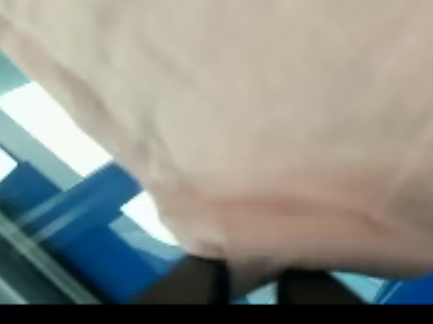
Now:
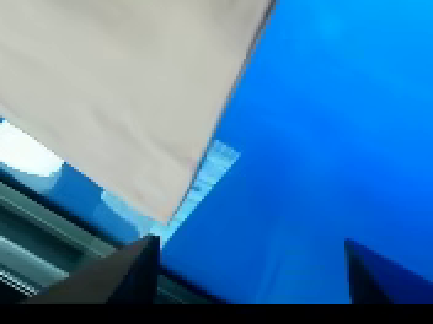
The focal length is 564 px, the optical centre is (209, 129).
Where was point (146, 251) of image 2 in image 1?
on the gripper
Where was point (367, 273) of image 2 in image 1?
on the gripper
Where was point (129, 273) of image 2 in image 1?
on the gripper
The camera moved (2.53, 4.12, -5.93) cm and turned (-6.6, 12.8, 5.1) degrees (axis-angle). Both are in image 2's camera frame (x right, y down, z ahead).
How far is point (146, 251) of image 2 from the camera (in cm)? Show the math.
Same point in image 1: it moves with the camera, so can't triangulate
Depth ≈ 14.9 cm
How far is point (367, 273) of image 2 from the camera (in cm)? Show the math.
Same point in image 1: it moves with the camera, so can't triangulate
Depth ≈ 13.8 cm
